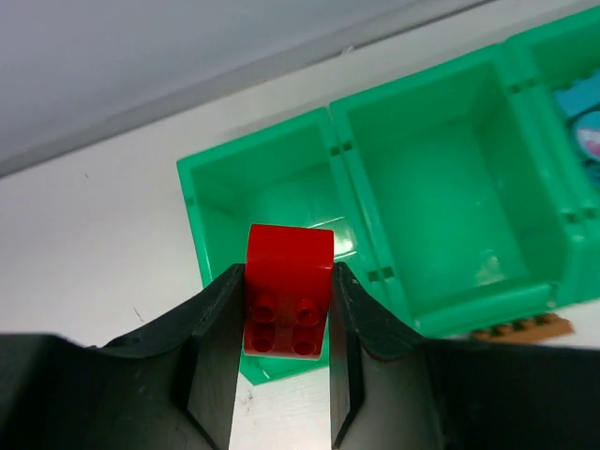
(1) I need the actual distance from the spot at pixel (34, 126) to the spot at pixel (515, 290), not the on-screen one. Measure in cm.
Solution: 45.8
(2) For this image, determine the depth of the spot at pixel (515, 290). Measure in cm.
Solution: 24.4
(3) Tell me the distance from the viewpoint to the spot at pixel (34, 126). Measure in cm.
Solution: 37.0
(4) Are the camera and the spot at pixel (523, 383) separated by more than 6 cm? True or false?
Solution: False
